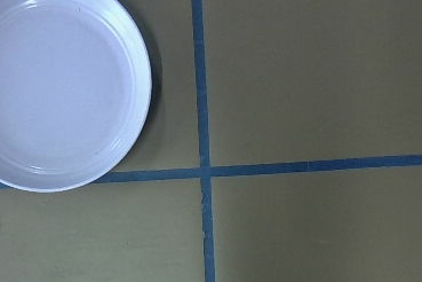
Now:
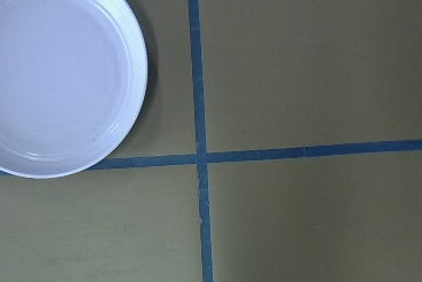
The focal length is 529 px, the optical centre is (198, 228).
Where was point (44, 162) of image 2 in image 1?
[47, 175]
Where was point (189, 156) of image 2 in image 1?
[192, 170]
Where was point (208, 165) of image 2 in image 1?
[212, 179]
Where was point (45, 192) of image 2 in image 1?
[48, 205]
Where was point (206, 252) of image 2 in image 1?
[209, 267]
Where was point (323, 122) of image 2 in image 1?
[327, 136]
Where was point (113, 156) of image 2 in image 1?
[117, 170]
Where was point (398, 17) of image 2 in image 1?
[403, 32]
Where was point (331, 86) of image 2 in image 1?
[335, 101]
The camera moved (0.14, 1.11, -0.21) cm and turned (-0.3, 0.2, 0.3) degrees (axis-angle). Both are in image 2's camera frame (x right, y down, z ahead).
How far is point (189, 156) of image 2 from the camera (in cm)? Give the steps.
Same point in image 1: (192, 170)
Lens distortion: small
Without the rotation = (192, 170) rotated by (0.3, -0.2, -0.3) degrees = (190, 167)
Shift in y = 167 - 156 = 11 px
Pixels from centre = 167 - 228 = -61 px
Depth = (focal length * move down - pixels from centre * move ahead) / shift = (529 * 1.11 - (-61) * (-0.21)) / 11 = (587.19 - 12.81) / 11 = 574.38 / 11 = 52.2 cm
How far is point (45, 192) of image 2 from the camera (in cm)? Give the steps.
Same point in image 1: (48, 205)
Lens distortion: small
Without the rotation = (48, 205) rotated by (0.3, -0.2, -0.3) degrees = (46, 203)
Shift in y = 203 - 192 = 11 px
Pixels from centre = 203 - 228 = -25 px
Depth = (focal length * move down - pixels from centre * move ahead) / shift = (529 * 1.11 - (-25) * (-0.21)) / 11 = (587.19 - 5.25) / 11 = 581.94 / 11 = 52.9 cm
